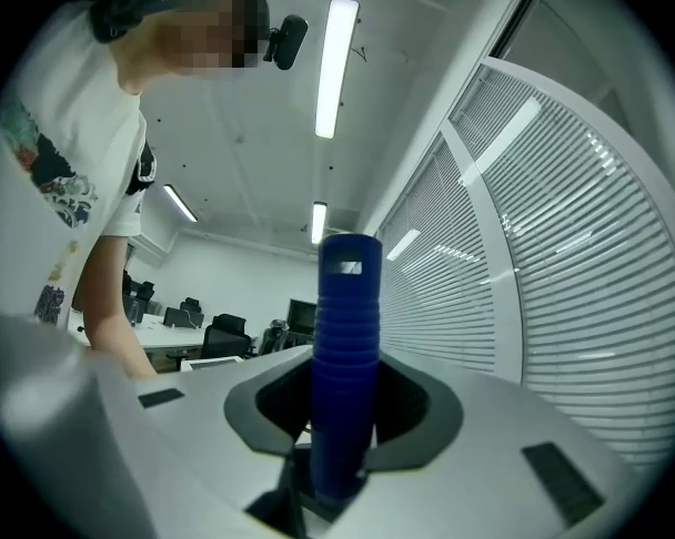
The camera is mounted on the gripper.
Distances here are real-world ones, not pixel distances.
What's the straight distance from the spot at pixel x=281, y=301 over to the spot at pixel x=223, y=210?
3.00 m
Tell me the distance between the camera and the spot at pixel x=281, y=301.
4.38 m
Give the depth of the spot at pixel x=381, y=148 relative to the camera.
2.25 m
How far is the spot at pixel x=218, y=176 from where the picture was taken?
2.98 m
